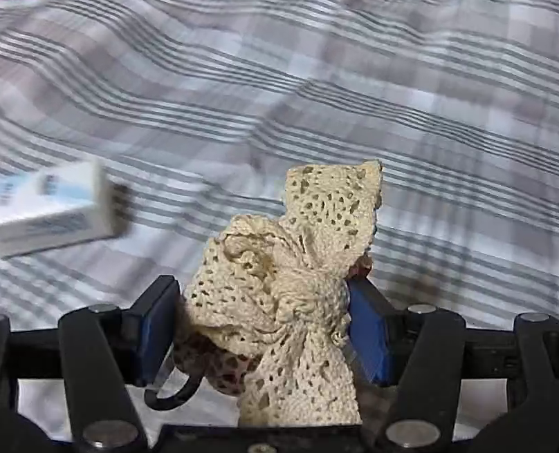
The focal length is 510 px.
<question>whats closer to the camera the point at (211, 319) or the point at (418, 92)
A. the point at (418, 92) B. the point at (211, 319)</question>
<answer>B</answer>
<question>How far does the point at (501, 139) lie from the point of view of this shot?
A. 59.1 cm B. 40.5 cm</question>
<answer>B</answer>
<question>From the point at (418, 92), how far is the point at (263, 193)?
A. 79.8 cm B. 20.6 cm C. 40.5 cm</question>
<answer>B</answer>
